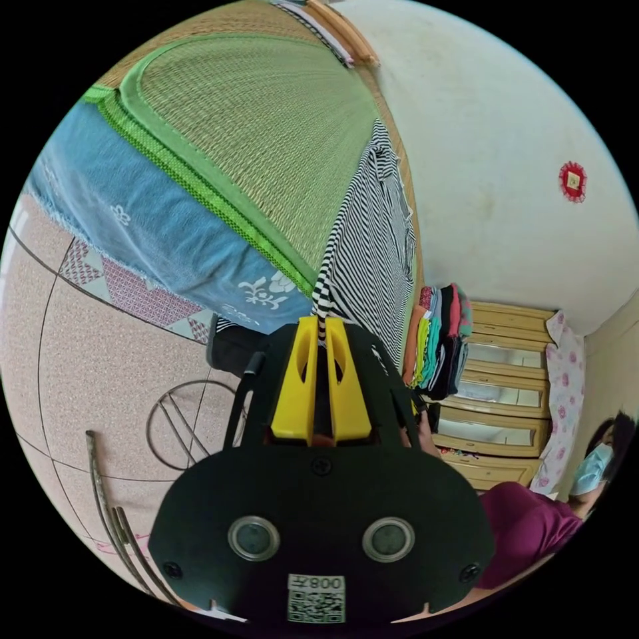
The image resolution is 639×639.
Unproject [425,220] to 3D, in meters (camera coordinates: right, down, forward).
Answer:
(0.988, -0.989, 1.475)

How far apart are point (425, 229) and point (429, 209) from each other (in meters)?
0.259

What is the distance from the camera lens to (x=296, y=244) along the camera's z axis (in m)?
0.238

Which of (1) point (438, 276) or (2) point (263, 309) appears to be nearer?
(2) point (263, 309)

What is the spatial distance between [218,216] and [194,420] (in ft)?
3.747

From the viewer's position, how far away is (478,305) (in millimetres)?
2115

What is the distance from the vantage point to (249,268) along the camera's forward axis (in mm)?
225

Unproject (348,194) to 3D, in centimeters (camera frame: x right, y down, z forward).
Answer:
(5.8, -28.2, 34.7)

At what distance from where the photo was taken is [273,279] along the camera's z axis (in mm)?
252

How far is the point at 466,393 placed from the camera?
1.946 m

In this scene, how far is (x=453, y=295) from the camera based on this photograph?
1.771 metres

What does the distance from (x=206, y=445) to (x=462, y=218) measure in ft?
8.792

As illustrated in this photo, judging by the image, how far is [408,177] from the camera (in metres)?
1.027

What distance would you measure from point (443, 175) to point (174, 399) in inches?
91.21

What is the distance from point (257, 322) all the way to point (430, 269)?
90.91 inches

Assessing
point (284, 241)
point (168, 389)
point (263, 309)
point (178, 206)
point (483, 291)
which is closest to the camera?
point (178, 206)

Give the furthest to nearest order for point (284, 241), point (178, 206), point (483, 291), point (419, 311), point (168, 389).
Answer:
point (483, 291) > point (419, 311) > point (168, 389) > point (284, 241) > point (178, 206)

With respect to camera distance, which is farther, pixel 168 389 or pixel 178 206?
pixel 168 389

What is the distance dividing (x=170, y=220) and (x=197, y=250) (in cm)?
5.0

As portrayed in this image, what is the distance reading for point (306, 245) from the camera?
256mm

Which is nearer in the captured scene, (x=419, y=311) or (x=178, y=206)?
(x=178, y=206)

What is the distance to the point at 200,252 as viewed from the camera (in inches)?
7.31

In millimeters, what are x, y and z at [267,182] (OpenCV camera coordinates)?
(-65, -168, 180)
